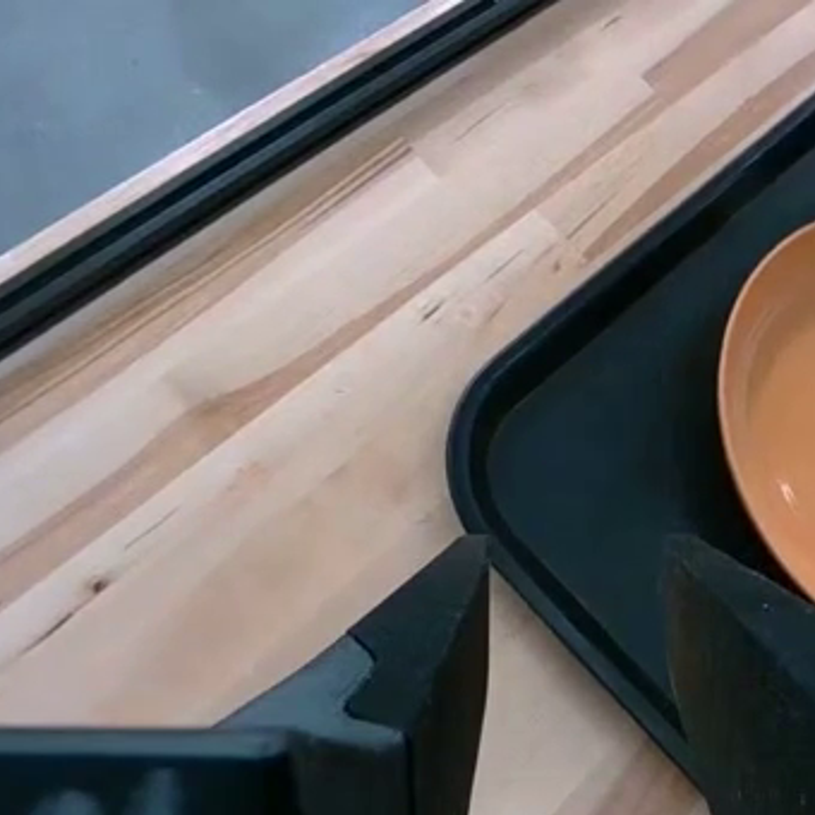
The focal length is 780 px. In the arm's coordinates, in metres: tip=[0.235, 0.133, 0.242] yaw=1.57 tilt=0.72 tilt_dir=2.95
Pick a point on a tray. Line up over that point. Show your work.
Tray: pixel (586, 439)
Going straight down, the gripper lands at: (448, 680)
Error right in the picture: about 0.066 m
Error up in the picture: about 0.116 m
Picture right, in the arm's axes = (cos(yaw), sin(yaw)) = (cos(1.57), sin(1.57)) = (0.001, 1.000)
Picture up, in the arm's axes = (-sin(yaw), cos(yaw)) = (-1.000, 0.001)
Move = error right * picture right + error up * picture up = 0.066 * (0.001, 1.000) + 0.116 * (-1.000, 0.001) = (-0.116, 0.066) m
New position = tip + move = (0.235, 0.133) + (-0.116, 0.066) = (0.119, 0.199) m
Distance to move = sqrt((-0.116)^2 + 0.066^2) = 0.133 m
Lined up before the move (within 0.02 m)? 0.133 >= 0.02, so no
